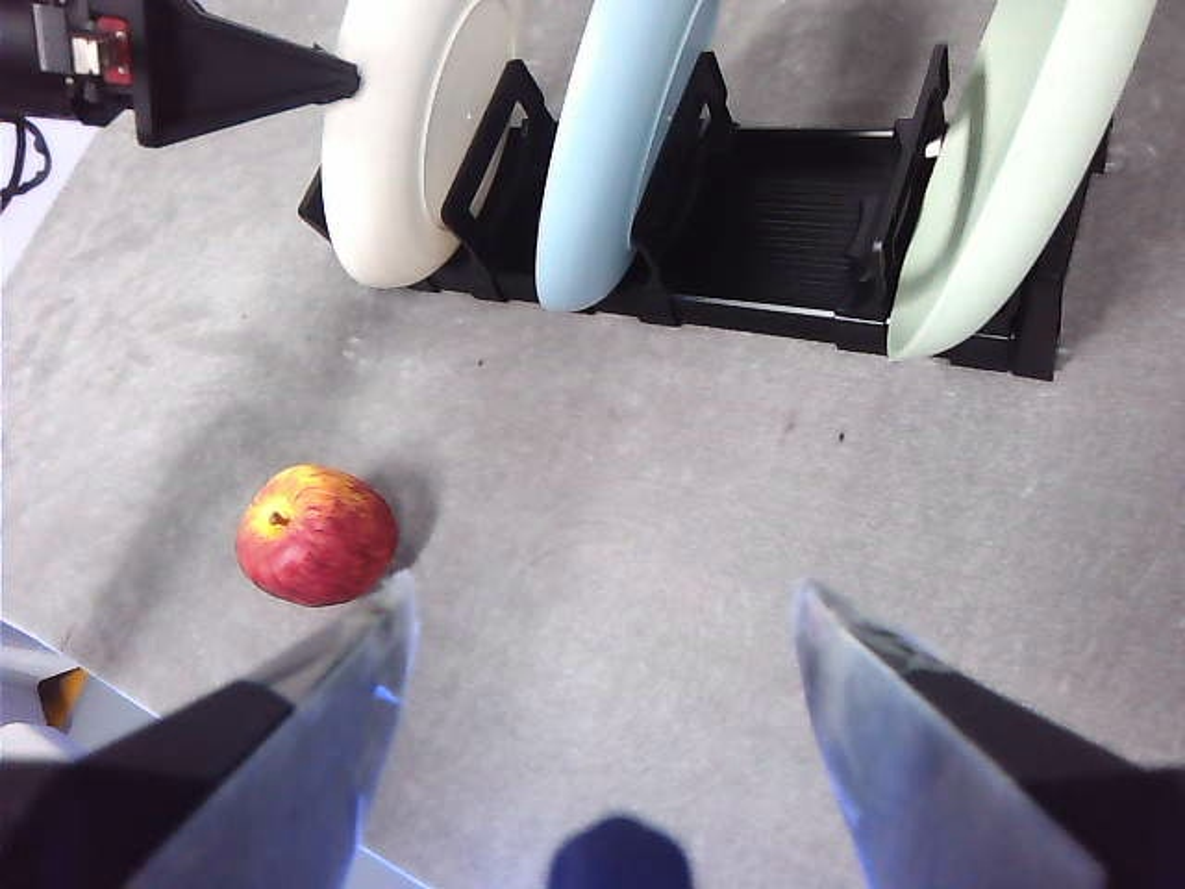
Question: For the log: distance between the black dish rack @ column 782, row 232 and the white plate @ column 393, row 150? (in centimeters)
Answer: 19.8

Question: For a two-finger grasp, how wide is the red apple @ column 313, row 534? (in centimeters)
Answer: 7.5

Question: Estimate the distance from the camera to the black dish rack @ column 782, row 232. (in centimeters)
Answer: 43.6

